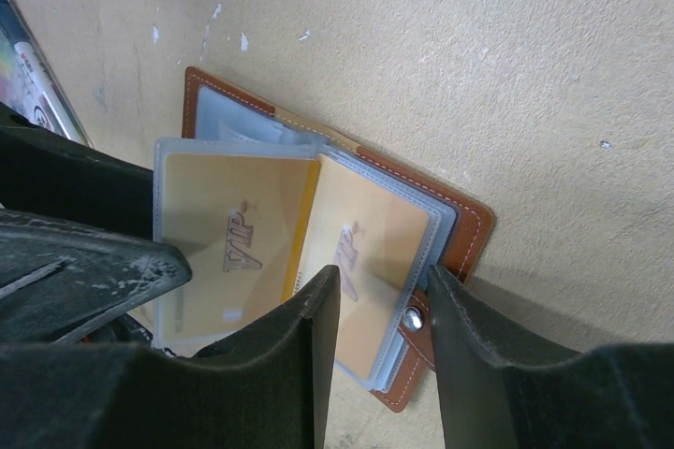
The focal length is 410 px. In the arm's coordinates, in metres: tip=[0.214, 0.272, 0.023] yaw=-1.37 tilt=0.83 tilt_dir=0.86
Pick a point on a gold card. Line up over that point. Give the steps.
Gold card: at (367, 226)
Going straight down, the gripper lands at: (391, 268)
Offset right in the image: about -0.010 m
Offset up in the image: about 0.015 m
Image right, in the arm's axes = (cos(yaw), sin(yaw)) = (cos(-1.37), sin(-1.37)) = (0.199, -0.980)
Image up, in the arm's axes = (-sin(yaw), cos(yaw)) = (0.980, 0.199)
Move = offset right * image right + offset up * image up = -0.010 * (0.199, -0.980) + 0.015 * (0.980, 0.199) = (0.013, 0.013) m
New position = tip + move = (0.214, 0.272) + (0.013, 0.013) = (0.227, 0.285) m
Distance to move = sqrt(0.013^2 + 0.013^2) = 0.018 m
Lined up already (within 0.02 m)? 0.018 < 0.02, so yes
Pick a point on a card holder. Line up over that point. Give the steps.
Card holder: at (212, 95)
Going straight down, the gripper lands at: (391, 268)
Offset right in the image: about -0.098 m
Offset up in the image: about 0.065 m
Image right, in the arm's axes = (cos(yaw), sin(yaw)) = (cos(-1.37), sin(-1.37)) = (0.199, -0.980)
Image up, in the arm's axes = (-sin(yaw), cos(yaw)) = (0.980, 0.199)
Move = offset right * image right + offset up * image up = -0.098 * (0.199, -0.980) + 0.065 * (0.980, 0.199) = (0.044, 0.109) m
New position = tip + move = (0.214, 0.272) + (0.044, 0.109) = (0.258, 0.381) m
Distance to move = sqrt(0.044^2 + 0.109^2) = 0.118 m
Lined up already (within 0.02 m)? 0.118 >= 0.02, so no
